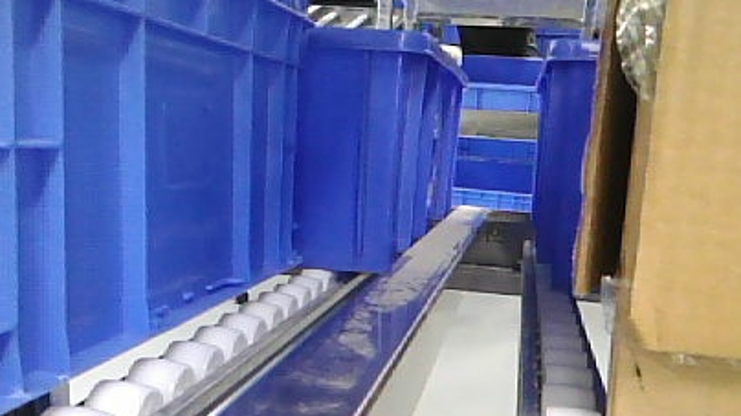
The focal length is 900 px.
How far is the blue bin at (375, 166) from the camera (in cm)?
61.0
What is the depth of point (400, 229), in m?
0.679
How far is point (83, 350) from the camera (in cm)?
32.9
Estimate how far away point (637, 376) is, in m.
0.311
